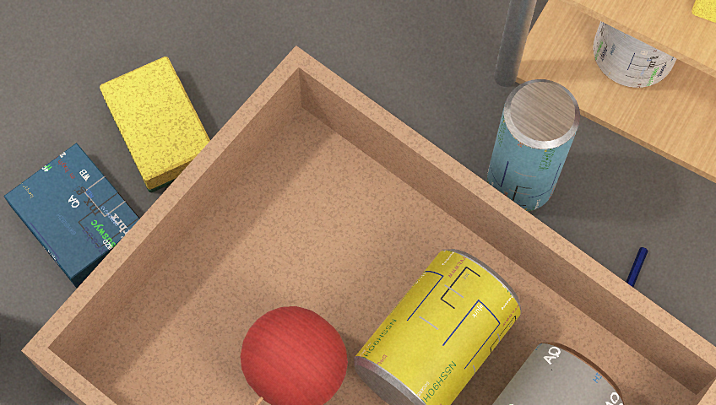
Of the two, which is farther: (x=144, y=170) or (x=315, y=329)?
(x=144, y=170)

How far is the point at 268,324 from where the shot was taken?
961 millimetres

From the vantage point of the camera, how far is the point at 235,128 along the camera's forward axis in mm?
1008

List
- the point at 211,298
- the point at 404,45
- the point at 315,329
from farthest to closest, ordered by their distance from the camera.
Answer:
the point at 404,45, the point at 211,298, the point at 315,329

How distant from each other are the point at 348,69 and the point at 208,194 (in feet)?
0.537

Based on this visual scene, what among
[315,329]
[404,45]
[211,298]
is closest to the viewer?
[315,329]

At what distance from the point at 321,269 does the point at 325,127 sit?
0.386ft

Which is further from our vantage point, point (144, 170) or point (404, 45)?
point (404, 45)

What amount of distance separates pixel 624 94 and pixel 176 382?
416 millimetres

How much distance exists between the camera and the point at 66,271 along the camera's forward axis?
102.2cm

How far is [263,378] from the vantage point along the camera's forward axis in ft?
3.122

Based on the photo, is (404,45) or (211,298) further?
(404,45)

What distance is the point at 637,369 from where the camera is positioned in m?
1.020

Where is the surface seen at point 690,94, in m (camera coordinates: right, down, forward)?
(0.264, -0.086, 1.092)

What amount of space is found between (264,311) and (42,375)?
0.171 metres

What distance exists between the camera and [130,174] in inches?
42.36

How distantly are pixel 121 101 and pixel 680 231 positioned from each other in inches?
17.49

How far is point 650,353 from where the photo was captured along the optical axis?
1008 mm

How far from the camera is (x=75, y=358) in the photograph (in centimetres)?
101.3

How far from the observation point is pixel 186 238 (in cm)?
105.4

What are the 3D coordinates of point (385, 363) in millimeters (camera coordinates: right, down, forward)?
(19, 111, 947)

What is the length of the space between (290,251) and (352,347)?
88 millimetres

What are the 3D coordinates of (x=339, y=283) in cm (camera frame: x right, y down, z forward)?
(-1.4, 6.1, 104.2)
